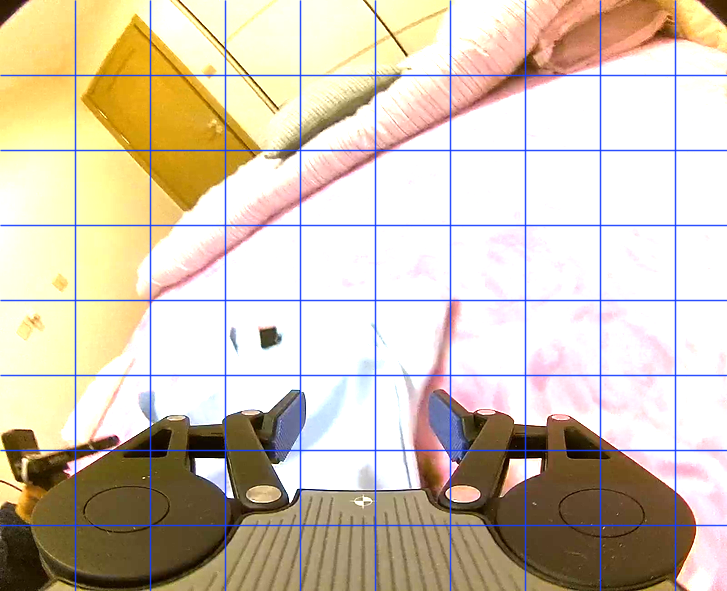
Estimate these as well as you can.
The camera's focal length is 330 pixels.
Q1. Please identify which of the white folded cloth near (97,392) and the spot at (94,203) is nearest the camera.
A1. white folded cloth near (97,392)

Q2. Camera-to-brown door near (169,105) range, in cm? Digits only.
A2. 163.1

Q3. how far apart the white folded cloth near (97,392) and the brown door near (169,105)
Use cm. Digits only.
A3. 181.1

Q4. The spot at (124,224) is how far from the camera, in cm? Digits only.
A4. 180.9

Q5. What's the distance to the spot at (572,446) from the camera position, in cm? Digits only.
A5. 6.6

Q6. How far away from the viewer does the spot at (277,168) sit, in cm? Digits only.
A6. 74.5

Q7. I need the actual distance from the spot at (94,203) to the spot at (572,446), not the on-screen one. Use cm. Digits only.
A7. 241.5

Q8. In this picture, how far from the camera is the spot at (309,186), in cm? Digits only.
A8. 71.9

